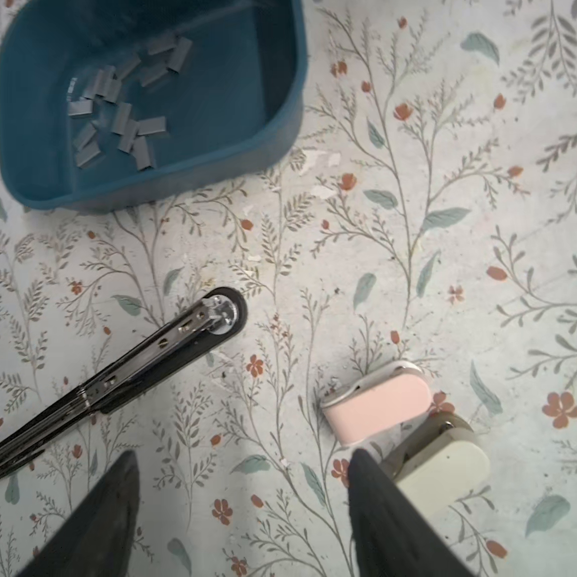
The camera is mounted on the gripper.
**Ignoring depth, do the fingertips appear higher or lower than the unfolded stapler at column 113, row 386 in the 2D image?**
lower

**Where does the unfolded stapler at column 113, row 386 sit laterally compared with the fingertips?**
97 millimetres to the left

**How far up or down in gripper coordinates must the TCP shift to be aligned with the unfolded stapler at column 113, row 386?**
103 millimetres down

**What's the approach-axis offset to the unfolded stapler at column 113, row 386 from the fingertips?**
approximately 139 millimetres

